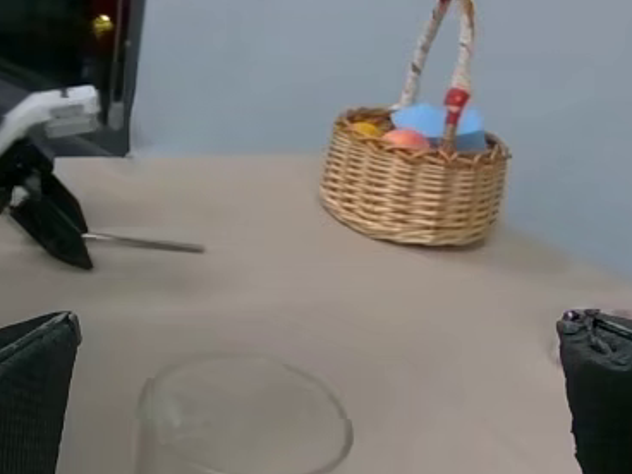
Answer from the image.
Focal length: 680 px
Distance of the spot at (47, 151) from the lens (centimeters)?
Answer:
approximately 50.9 cm
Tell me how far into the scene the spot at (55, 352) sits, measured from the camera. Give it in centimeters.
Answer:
approximately 8.8 cm
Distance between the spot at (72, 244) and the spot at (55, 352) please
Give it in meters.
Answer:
approximately 0.437 m
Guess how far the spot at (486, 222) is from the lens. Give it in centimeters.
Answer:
approximately 71.1 cm
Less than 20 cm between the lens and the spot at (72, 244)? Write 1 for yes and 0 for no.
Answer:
0
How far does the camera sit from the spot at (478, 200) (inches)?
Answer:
approximately 27.2 in
